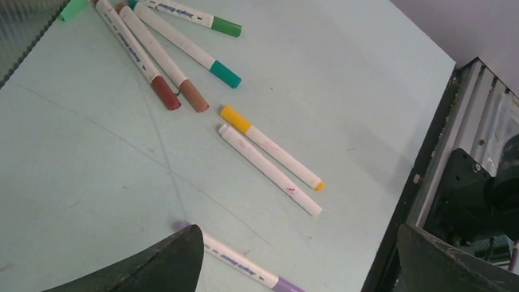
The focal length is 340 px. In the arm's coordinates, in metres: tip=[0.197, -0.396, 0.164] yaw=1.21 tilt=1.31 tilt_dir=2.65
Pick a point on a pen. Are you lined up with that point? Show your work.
Pen: at (216, 248)
Spot straight below the gripper: (218, 279)
Error right in the picture ≈ -0.006 m
Error up in the picture ≈ 0.024 m
Picture right, in the arm's axes = (cos(yaw), sin(yaw)) = (cos(1.21), sin(1.21)) = (0.353, 0.936)
Picture up, in the arm's axes = (-sin(yaw), cos(yaw)) = (-0.936, 0.353)
Move = error right × picture right + error up × picture up = -0.006 × (0.353, 0.936) + 0.024 × (-0.936, 0.353) = (-0.025, 0.003) m
Goal = tip + move = (0.197, -0.396) + (-0.025, 0.003) = (0.172, -0.393) m
Length of the move = √((-0.025)² + 0.003²) = 0.025 m
Lined up (within 0.02 m)? 0.025 ≥ 0.02, so no
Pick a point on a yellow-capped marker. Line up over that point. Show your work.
Yellow-capped marker: at (230, 115)
Spot straight below the gripper: (218, 279)
Error right in the picture ≈ -0.005 m, ignoring height (the point only appears right of the landing spot because of the viewpoint)
Error up in the picture ≈ 0.150 m
Picture right, in the arm's axes = (cos(yaw), sin(yaw)) = (cos(1.21), sin(1.21)) = (0.353, 0.936)
Picture up, in the arm's axes = (-sin(yaw), cos(yaw)) = (-0.936, 0.353)
Move = error right × picture right + error up × picture up = -0.005 × (0.353, 0.936) + 0.150 × (-0.936, 0.353) = (-0.142, 0.048) m
Goal = tip + move = (0.197, -0.396) + (-0.142, 0.048) = (0.055, -0.348) m
Length of the move = √((-0.142)² + 0.048²) = 0.150 m
Already lined up (within 0.02 m)? 0.150 ≥ 0.02, so no
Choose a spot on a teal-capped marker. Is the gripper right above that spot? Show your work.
Teal-capped marker: at (164, 29)
Spot straight below the gripper: (218, 279)
Error right in the picture ≈ -0.075 m
Error up in the picture ≈ 0.225 m
Picture right, in the arm's axes = (cos(yaw), sin(yaw)) = (cos(1.21), sin(1.21)) = (0.353, 0.936)
Picture up, in the arm's axes = (-sin(yaw), cos(yaw)) = (-0.936, 0.353)
Move = error right × picture right + error up × picture up = -0.075 × (0.353, 0.936) + 0.225 × (-0.936, 0.353) = (-0.237, 0.009) m
Goal = tip + move = (0.197, -0.396) + (-0.237, 0.009) = (-0.040, -0.387) m
Length of the move = √((-0.237)² + 0.009²) = 0.237 m
Lined up (within 0.02 m)? 0.237 ≥ 0.02, so no
